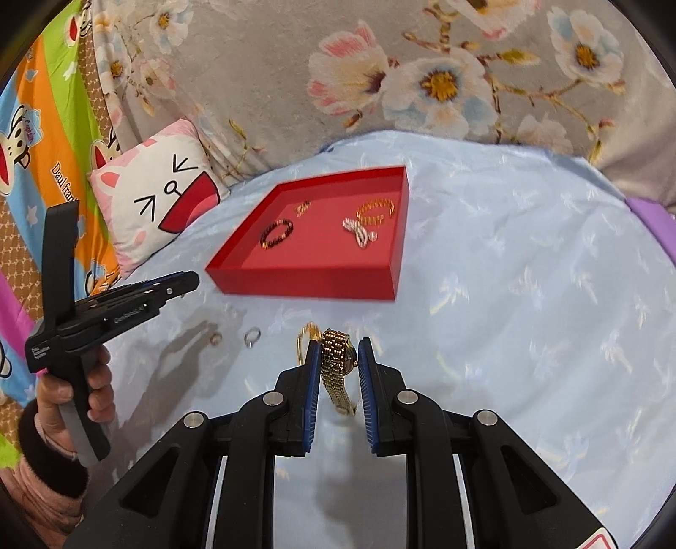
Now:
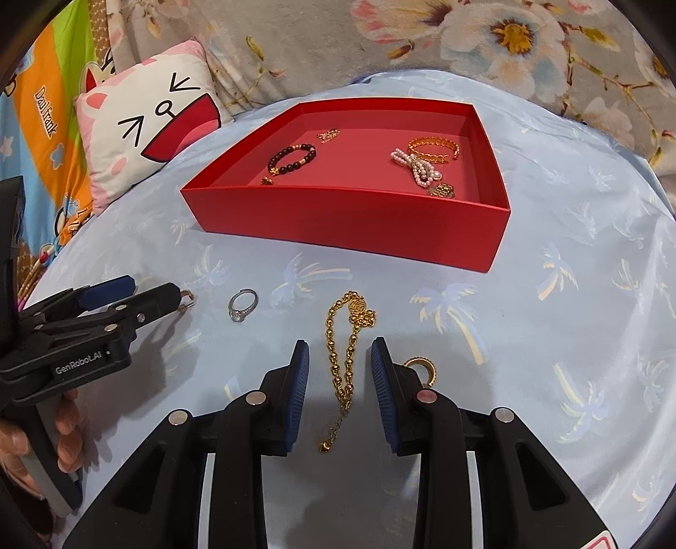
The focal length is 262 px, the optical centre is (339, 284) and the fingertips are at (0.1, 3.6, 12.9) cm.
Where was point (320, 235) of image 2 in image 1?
[297, 291]
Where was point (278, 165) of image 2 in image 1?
[267, 240]
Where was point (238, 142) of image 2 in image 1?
[238, 227]
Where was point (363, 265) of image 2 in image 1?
[321, 307]
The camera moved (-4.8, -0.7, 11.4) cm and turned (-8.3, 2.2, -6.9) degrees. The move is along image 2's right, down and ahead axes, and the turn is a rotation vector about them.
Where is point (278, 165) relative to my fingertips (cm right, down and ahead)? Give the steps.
Match in image 1: (267, 240)
Lens distortion: too large to triangulate
Depth by eye ≈ 27.7 cm
Right of the camera ≈ -7.2 cm
Down from the camera ≈ -13.8 cm
From the fingertips = (right, down, depth) - fingertips = (-7.2, -13.8, 27.7) - (0.1, 3.6, 12.9) = (-7.3, -17.4, 14.8) cm
Between the fingers? no
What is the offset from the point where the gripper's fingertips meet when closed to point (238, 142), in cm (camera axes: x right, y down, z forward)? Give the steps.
Match in image 1: (238, 227)
Lens distortion: too large to triangulate
Depth by eye ≈ 23.2 cm
Right of the camera ≈ -10.6 cm
Down from the camera ≈ -14.9 cm
From the fingertips = (right, down, depth) - fingertips = (-10.6, -14.9, 23.2) - (0.1, 3.6, 12.9) = (-10.7, -18.5, 10.3) cm
Between the fingers? no
